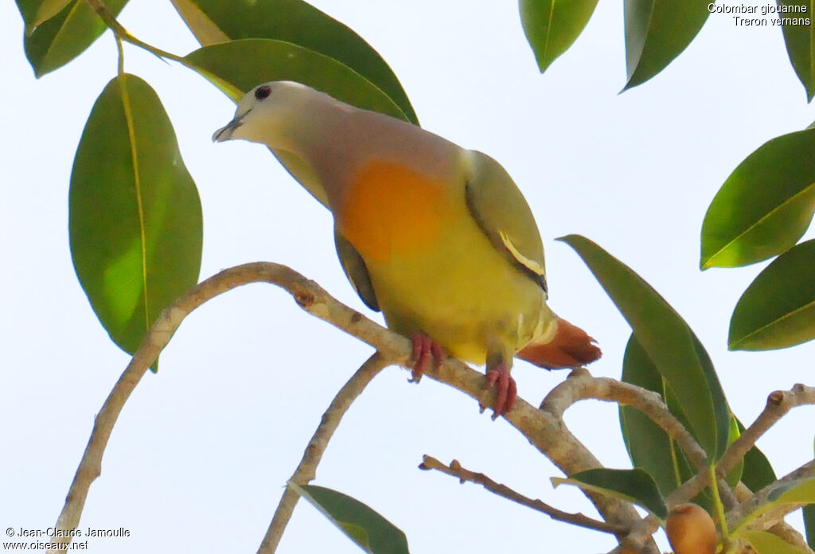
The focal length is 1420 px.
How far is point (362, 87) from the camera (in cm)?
70.1
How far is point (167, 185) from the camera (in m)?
0.735
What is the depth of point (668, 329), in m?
0.583
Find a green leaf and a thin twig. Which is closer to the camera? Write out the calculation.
Green leaf: at (132, 212), depth ≈ 73.2 cm
Thin twig: at (518, 496), depth ≈ 53.4 cm
Compare the depths: 53.4 < 73.2
Closer: thin twig
